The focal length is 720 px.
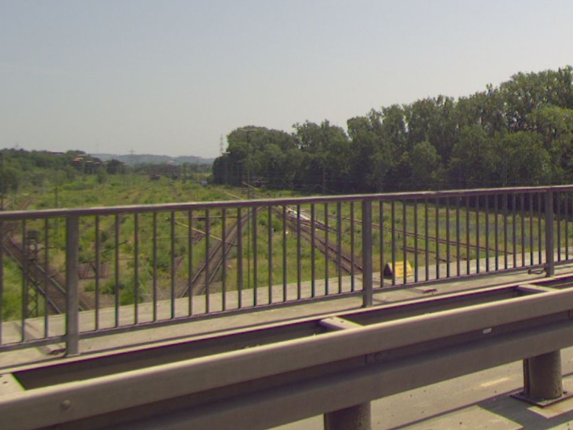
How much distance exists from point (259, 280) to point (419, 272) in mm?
16078

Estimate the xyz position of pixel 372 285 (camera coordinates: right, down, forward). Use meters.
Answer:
(7.53, 5.84, 62.98)

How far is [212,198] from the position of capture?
5.88 meters

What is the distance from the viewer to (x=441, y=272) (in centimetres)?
6754

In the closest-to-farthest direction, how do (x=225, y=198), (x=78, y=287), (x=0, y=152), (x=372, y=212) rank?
(x=225, y=198) < (x=372, y=212) < (x=0, y=152) < (x=78, y=287)

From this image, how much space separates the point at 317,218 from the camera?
636 centimetres

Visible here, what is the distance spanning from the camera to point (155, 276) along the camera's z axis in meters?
73.0

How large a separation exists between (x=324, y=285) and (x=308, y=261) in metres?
15.8

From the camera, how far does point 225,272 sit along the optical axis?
69316 millimetres

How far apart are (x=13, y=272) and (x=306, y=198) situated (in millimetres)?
75329

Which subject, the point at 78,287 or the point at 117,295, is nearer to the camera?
the point at 117,295

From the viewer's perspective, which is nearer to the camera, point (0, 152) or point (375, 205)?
point (375, 205)

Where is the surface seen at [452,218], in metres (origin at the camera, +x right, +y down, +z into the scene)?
(1.64, 0.05, 7.07)

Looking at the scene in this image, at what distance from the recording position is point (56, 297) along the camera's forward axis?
2512 inches

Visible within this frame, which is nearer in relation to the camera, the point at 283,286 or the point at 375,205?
the point at 375,205

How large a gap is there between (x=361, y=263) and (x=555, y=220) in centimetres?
6981

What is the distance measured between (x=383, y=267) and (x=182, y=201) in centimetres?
6767

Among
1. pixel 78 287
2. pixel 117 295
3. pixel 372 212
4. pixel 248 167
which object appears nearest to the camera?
pixel 372 212

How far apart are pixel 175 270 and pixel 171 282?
25.3 feet

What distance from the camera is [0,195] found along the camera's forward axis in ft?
193

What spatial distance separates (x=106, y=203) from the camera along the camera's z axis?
551cm

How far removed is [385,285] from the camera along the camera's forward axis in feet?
206

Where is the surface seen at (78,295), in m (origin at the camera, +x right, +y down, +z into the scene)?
(-16.24, 6.06, 64.07)
